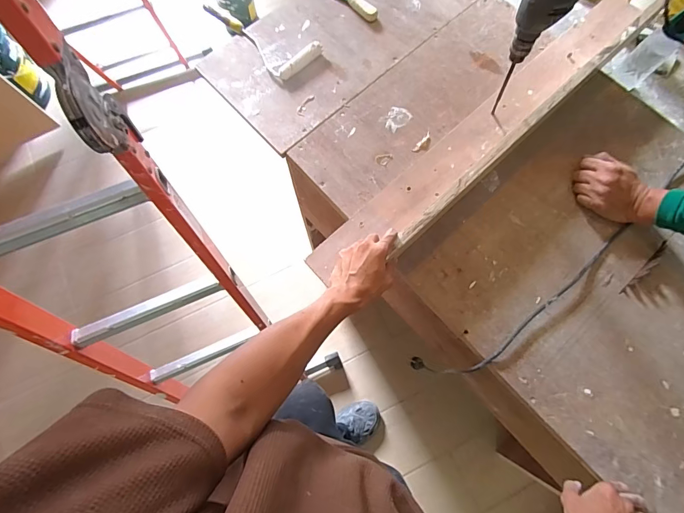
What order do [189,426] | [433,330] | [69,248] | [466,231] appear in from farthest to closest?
[69,248] > [433,330] > [466,231] > [189,426]

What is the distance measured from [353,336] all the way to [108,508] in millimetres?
1168

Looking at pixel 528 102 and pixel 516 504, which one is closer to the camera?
pixel 528 102

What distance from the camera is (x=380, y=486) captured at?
0.363m

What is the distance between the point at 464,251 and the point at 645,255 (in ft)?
1.034

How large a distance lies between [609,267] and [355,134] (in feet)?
1.684

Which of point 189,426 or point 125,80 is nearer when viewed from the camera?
point 189,426

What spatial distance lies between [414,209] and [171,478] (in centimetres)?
54.7

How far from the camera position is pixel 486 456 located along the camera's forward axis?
4.099 feet

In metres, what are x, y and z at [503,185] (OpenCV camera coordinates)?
(0.300, -0.133, 0.703)

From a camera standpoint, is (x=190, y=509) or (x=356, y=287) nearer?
(x=190, y=509)

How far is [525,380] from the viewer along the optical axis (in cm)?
62.1

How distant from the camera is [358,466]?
36.7 centimetres

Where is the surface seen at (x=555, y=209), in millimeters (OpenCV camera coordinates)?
(391, -88, 698)

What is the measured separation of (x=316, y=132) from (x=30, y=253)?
119.8cm

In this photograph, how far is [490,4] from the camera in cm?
81.2

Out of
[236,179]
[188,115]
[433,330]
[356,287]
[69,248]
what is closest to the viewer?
[356,287]

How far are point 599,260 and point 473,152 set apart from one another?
0.290m

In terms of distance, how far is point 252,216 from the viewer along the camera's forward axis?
1971 mm

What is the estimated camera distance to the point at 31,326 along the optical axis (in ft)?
2.044

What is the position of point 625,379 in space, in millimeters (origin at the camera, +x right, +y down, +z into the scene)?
(456, 197, 625)

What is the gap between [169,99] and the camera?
5.301 ft

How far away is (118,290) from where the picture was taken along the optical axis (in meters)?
1.359
